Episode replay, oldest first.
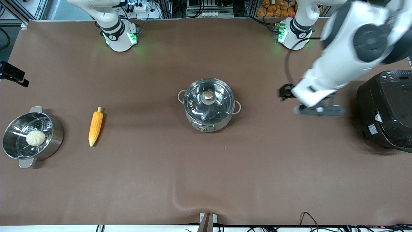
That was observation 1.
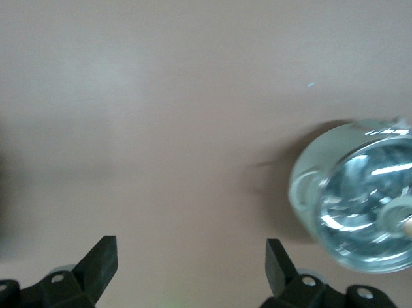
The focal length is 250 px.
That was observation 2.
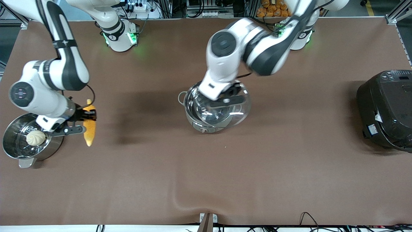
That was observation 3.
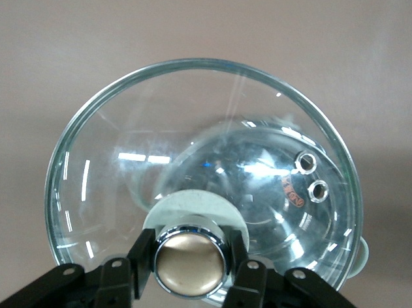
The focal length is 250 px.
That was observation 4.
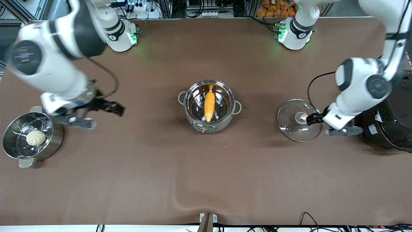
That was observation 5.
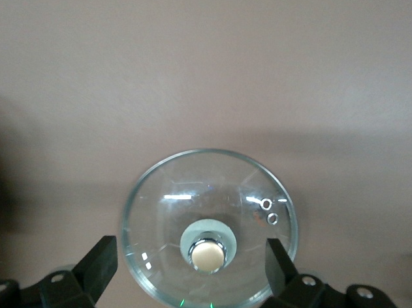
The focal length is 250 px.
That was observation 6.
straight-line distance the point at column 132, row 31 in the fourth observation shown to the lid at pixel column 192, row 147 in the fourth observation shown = 10.4 in
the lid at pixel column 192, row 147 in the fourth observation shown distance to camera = 9.5 in
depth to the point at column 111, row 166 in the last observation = 13.2 in
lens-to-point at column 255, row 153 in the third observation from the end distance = 9.3 in
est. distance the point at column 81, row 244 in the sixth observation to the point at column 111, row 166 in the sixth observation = 4.7 in
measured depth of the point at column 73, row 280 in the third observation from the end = 4.0 in
